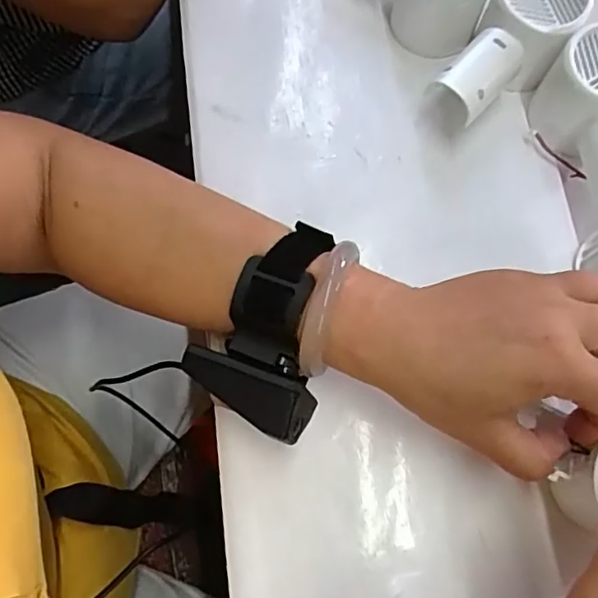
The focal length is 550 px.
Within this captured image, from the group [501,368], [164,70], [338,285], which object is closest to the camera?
[501,368]

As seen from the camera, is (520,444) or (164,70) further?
(164,70)

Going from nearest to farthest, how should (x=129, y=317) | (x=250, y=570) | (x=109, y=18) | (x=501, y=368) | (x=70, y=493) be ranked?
(x=501, y=368) < (x=250, y=570) < (x=70, y=493) < (x=109, y=18) < (x=129, y=317)

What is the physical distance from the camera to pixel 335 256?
0.27 m

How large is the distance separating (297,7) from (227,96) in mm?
85

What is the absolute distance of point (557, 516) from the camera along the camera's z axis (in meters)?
0.29

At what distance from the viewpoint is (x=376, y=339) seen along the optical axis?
24.5 centimetres

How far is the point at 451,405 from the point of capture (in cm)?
24.3

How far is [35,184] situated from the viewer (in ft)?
0.92

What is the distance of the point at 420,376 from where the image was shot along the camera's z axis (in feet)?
0.79

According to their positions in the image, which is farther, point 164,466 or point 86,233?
point 164,466

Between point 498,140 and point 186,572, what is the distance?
1.522 ft

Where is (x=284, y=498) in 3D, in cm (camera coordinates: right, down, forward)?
(-0.8, 10.9, 29.9)

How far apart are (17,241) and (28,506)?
5.14 inches

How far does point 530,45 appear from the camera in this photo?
1.100 ft

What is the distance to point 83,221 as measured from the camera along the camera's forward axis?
10.96 inches

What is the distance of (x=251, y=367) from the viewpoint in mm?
273

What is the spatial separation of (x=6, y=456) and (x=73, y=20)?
0.31 metres

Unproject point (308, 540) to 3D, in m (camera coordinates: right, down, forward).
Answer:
(0.005, 0.130, 0.293)

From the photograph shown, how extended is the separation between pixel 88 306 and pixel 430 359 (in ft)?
1.19

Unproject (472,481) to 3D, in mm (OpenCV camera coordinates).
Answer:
(95, 100, 298)

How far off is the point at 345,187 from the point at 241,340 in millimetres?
139

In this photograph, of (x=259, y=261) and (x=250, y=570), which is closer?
(x=259, y=261)
